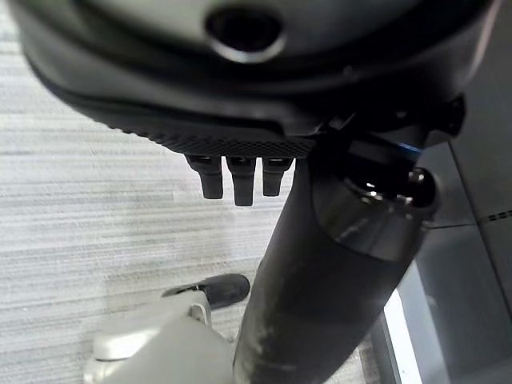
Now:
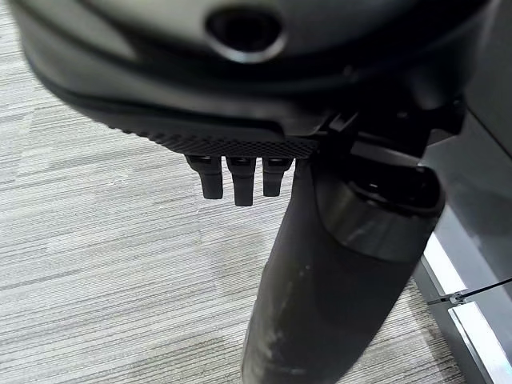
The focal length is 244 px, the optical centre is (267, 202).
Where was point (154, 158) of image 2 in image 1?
hidden
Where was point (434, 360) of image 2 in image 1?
hidden
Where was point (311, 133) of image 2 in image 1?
on the gripper
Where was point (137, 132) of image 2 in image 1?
on the gripper
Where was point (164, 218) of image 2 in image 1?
hidden
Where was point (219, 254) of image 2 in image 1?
[173, 175]
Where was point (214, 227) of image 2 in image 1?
hidden
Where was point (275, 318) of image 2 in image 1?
on the gripper
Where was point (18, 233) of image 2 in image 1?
out of view
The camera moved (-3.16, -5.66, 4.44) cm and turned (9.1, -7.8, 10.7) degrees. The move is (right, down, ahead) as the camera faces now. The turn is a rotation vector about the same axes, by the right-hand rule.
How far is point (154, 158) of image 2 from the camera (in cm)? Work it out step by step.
Match in image 1: hidden, so can't triangulate
Depth by eye ~ 68.4 cm
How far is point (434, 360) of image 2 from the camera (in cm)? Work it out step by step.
Match in image 1: hidden, so can't triangulate
Depth by eye ~ 51.6 cm
